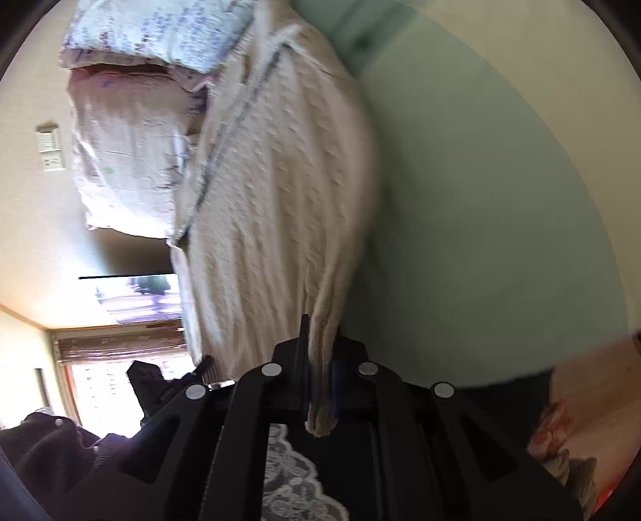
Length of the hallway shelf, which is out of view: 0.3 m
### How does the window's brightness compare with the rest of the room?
The window is glaringly bright and overexposed, while the room is more softly lit.

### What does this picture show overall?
A sideways wide-angle view of a bedroom shows a black gripper by a bed with green and cream bedding, a cream knitted textile and pillows, with a bright window beyond.

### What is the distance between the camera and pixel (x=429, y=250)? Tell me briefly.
The depth is 9.4 cm.

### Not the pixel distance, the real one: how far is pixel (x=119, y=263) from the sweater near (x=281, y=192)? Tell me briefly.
Looks like 122.7 cm.

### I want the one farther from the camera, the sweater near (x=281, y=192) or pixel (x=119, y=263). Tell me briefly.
Pixel (x=119, y=263).

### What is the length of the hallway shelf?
0.3 m

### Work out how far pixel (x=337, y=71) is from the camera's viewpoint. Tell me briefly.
Roughly 11.7 cm.

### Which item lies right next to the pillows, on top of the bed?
a cream cable-knit textile

